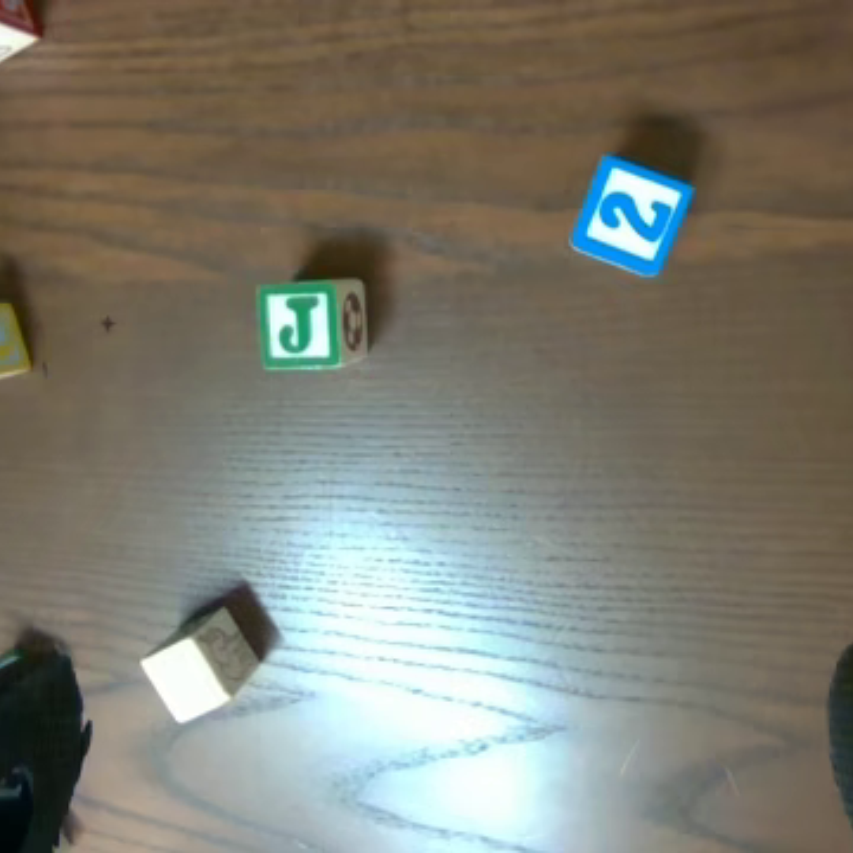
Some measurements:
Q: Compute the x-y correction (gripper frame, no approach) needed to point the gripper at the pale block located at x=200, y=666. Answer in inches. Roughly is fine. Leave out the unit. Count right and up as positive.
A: -4, -6
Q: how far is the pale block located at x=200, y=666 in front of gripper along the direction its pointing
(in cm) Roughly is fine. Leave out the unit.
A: 16
